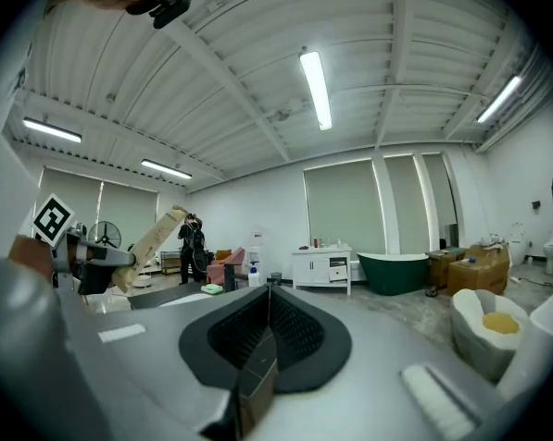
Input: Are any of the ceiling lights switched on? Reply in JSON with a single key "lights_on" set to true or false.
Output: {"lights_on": true}
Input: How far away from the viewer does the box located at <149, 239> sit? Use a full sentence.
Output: The z-distance from the camera to the box located at <149, 239> is 0.21m.
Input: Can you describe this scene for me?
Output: This is a wide, fisheye view of a bright room with white walls, a ribbed white ceiling and large windows covered by blinds. A dark green bathtub, a white cabinet, brown boxes and a pale armchair stand around the room, and a person in dark clothes is on the left. Grey and black gripper parts fill the foreground.
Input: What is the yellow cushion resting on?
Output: The yellow cushion is on a white armchair.
